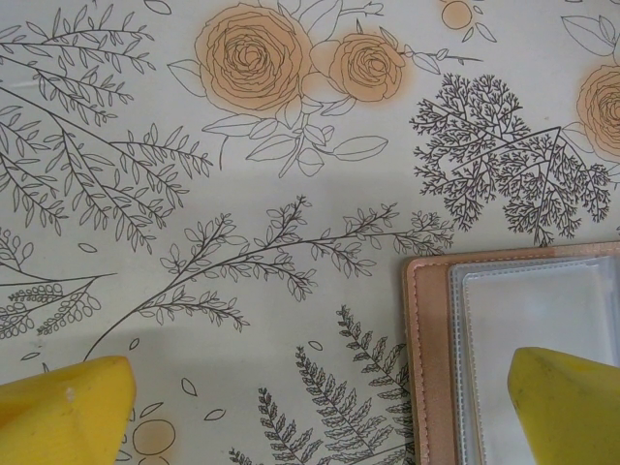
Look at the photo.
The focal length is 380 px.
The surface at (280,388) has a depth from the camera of 12 centimeters.
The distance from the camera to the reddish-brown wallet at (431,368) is 13 centimeters.
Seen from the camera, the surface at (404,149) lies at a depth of 14 centimeters.
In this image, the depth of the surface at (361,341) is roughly 13 centimeters.
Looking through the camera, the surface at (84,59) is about 12 centimeters away.
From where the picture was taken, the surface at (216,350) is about 12 centimeters away.
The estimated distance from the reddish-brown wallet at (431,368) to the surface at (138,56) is 14 centimeters.
